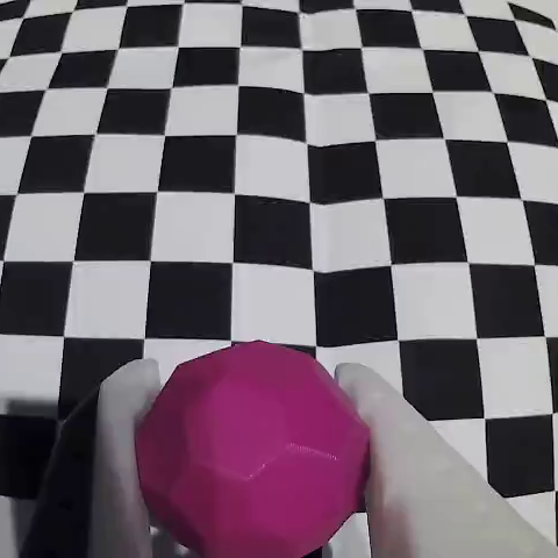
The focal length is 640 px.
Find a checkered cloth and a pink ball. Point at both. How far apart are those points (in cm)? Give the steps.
Checkered cloth: at (105, 183), depth: about 16.4 cm
Pink ball: at (255, 442), depth: about 8.3 cm
Difference across the image: about 6.3 cm
Depth difference = 16.4 - 8.3 = 8.1 cm
Total distance = sqrt(difference across the image^2 + depth difference^2) = sqrt(6.3^2 + 8.1^2) = 10.3 cm
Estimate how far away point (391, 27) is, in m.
0.20
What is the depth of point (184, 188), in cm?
16.4
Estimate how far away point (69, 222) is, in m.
0.16
